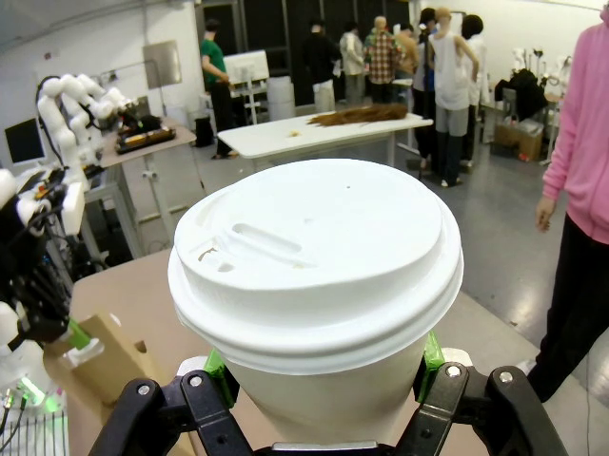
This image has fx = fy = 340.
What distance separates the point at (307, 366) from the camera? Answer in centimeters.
6.9 cm
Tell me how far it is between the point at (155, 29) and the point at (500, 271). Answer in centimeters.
606.4 cm
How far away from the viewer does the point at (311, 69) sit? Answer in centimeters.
413.0 cm
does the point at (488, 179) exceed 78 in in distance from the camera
Yes
